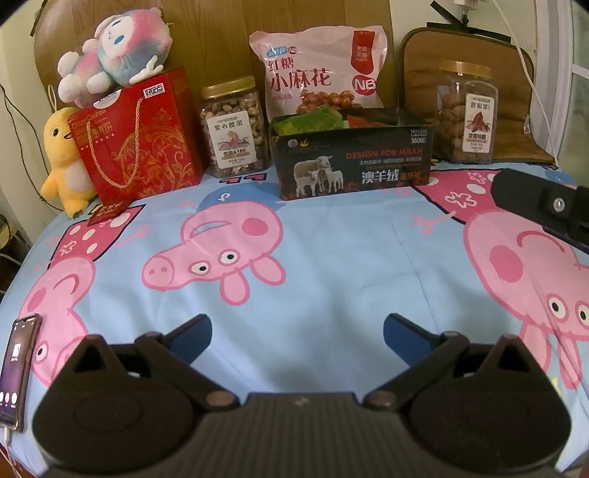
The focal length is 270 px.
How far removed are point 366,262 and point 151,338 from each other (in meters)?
0.194

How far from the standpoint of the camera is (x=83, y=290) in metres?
0.251

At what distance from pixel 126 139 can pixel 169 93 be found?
0.341ft

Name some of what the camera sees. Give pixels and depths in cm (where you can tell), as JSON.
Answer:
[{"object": "brown cushion", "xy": [515, 92]}, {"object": "red gift bag", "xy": [140, 140], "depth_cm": 34.6}, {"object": "pink plush", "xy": [118, 48]}, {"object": "nut jar", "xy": [234, 129], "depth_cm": 36.7}, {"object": "pig-print sheet", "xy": [313, 265], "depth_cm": 24.6}, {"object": "yellow duck plush", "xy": [64, 162]}]

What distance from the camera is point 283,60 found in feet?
1.168

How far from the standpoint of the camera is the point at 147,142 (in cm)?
35.1

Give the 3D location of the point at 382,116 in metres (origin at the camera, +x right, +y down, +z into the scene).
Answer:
(0.130, -0.218, 0.387)

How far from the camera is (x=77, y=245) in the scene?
0.330 m

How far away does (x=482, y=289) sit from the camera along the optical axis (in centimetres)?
20.0

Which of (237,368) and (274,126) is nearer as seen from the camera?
(237,368)

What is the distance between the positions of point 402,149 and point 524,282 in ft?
0.677

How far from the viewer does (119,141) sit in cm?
33.7

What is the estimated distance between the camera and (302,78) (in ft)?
1.209

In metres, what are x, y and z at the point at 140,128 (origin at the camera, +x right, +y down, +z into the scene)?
(-0.245, -0.189, 0.332)

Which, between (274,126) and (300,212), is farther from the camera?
(274,126)

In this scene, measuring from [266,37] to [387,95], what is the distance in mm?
245

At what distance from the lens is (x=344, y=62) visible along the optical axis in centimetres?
36.6

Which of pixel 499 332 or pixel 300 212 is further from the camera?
pixel 300 212
